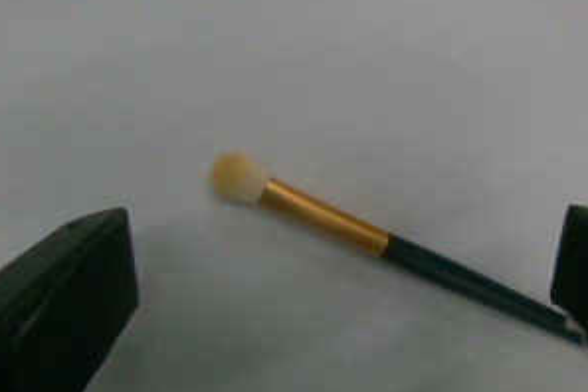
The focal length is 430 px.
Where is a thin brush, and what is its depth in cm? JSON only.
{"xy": [244, 183], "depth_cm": 11.3}
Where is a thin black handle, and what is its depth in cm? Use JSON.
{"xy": [416, 258], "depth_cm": 12.1}
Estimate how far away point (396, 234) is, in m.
0.12
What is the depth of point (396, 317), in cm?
12.1
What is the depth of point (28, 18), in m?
0.11
